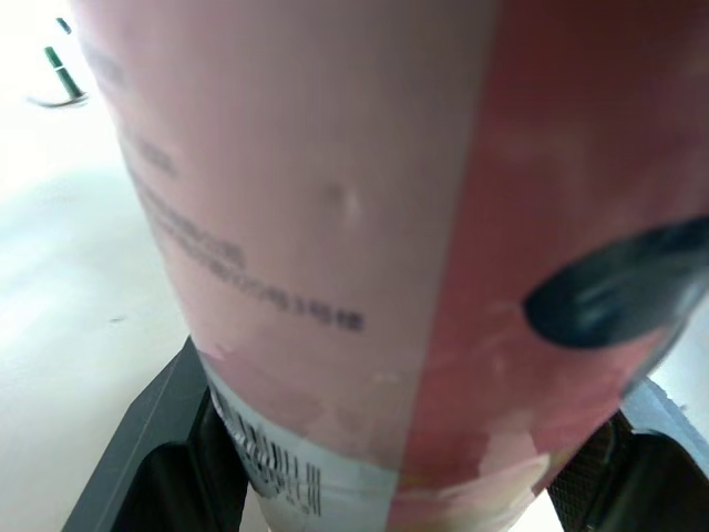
> What's the depth to the spot at pixel [274, 216]? Reply in plain English.
Looking through the camera, the spot at pixel [274, 216] is about 4.2 centimeters away.
> What's the depth to the spot at pixel [624, 426]? Reply in plain English.
Looking through the camera, the spot at pixel [624, 426] is about 6.1 centimeters away.
> What's the depth to the spot at pixel [445, 71]? Reply in plain English.
Looking through the camera, the spot at pixel [445, 71] is about 3.6 centimeters away.
> What's the depth to the spot at pixel [162, 30]? Reply in plain English.
Looking through the camera, the spot at pixel [162, 30] is about 3.9 centimeters away.
